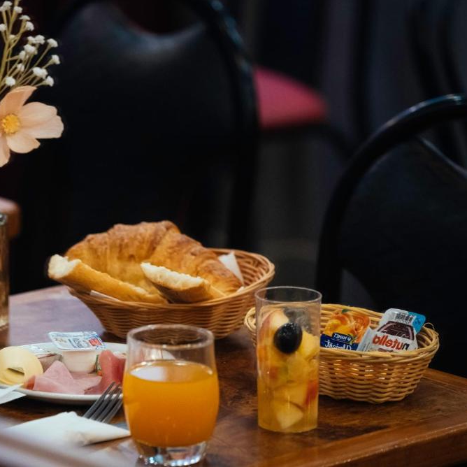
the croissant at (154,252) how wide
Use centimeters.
8.2 cm

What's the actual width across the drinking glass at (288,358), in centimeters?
5.0 cm

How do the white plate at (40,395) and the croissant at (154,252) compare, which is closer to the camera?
the white plate

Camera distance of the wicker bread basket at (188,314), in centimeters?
159.0 cm

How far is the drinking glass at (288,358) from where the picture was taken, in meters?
1.410 m

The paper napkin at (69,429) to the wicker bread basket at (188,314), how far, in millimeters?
263 mm

